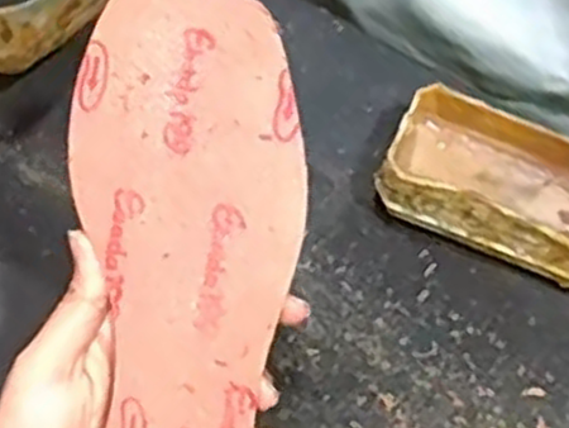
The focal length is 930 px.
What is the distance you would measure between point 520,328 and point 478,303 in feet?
0.08

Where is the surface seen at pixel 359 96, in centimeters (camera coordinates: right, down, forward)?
(4.3, -6.9, 55.0)

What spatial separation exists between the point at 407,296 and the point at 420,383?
4.6 cm

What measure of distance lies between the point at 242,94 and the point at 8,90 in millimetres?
260

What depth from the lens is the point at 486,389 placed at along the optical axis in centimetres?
49.4

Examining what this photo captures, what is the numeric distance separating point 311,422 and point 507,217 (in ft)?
0.46

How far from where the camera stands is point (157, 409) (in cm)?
33.9

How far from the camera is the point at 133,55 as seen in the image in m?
0.35

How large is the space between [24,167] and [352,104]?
0.20m

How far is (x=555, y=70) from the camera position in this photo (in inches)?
28.90

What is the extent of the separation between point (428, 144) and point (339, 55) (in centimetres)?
8.3

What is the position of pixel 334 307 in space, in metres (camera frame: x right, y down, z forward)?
(0.026, 0.050, 0.510)

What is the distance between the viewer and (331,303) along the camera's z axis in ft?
1.68

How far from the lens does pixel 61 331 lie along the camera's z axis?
1.090ft

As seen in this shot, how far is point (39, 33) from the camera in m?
0.49

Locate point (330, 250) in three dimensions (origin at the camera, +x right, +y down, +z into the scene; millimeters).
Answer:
(25, 20, 517)

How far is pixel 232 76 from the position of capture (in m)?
0.35

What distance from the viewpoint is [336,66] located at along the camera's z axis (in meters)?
0.56
